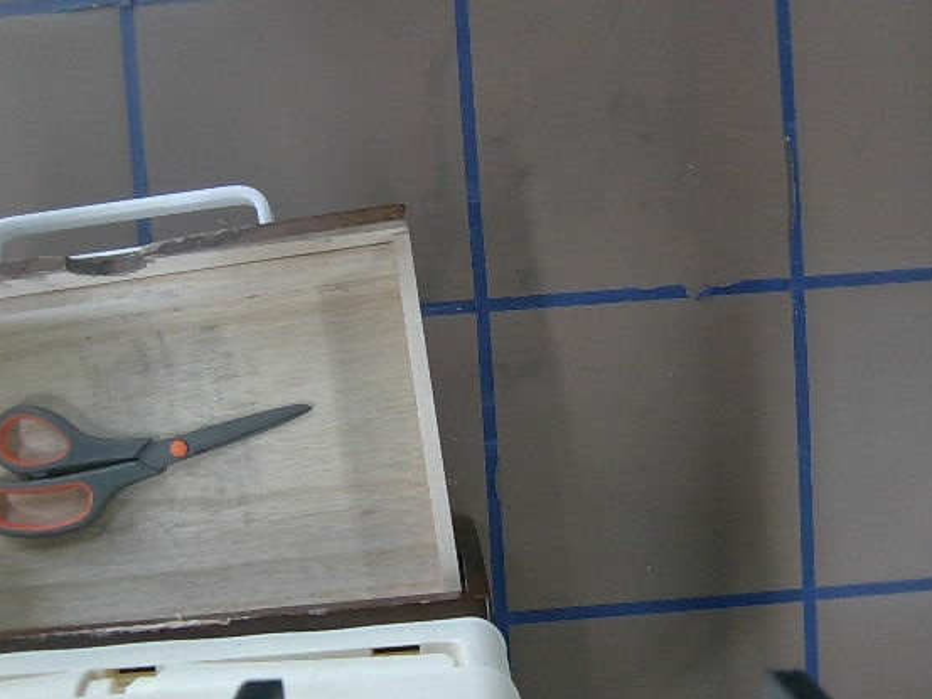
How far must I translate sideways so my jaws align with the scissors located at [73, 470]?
Left 9.5in.

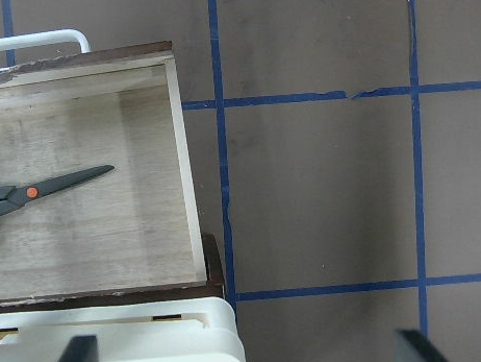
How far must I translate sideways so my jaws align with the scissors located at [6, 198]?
Left 8.0in.

